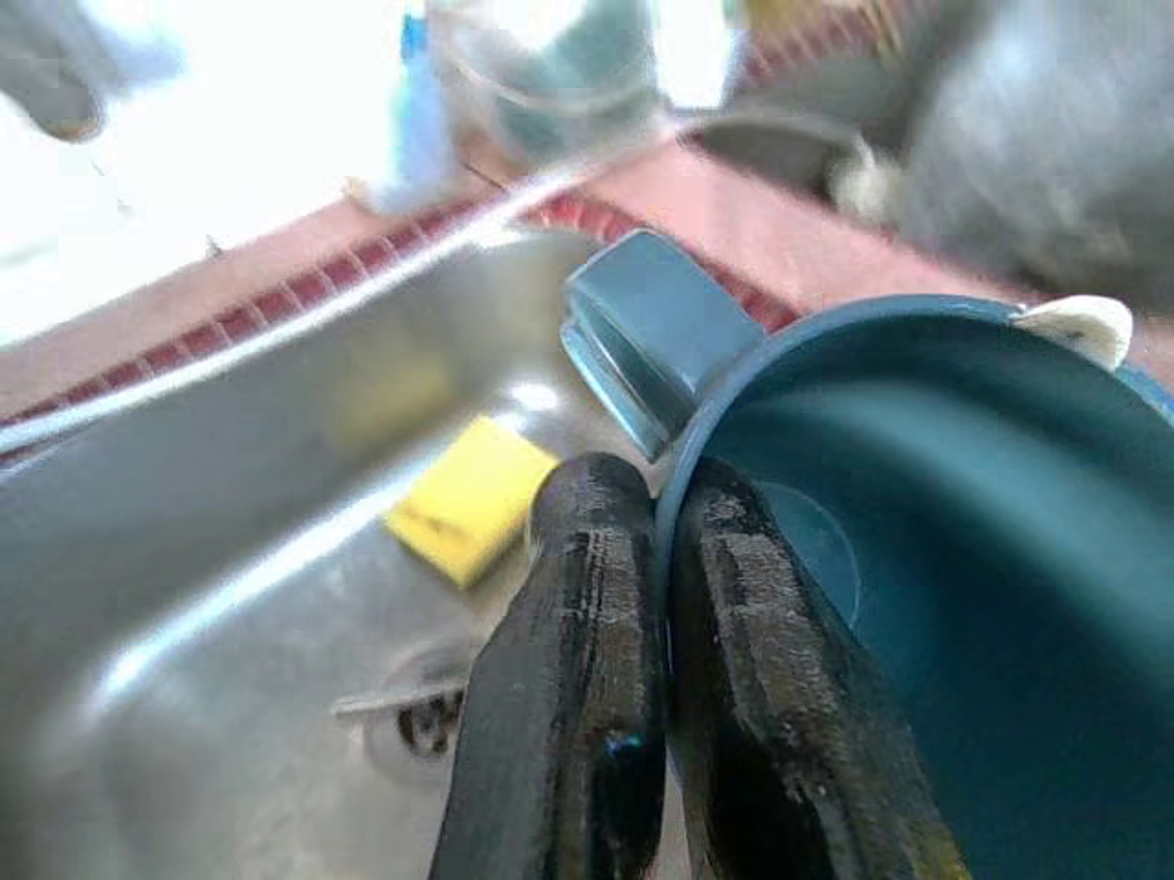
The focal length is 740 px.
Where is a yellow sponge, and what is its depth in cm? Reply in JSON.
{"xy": [463, 512], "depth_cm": 43.8}
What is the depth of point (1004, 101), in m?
0.537
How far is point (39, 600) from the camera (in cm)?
35.9
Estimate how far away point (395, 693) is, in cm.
39.7
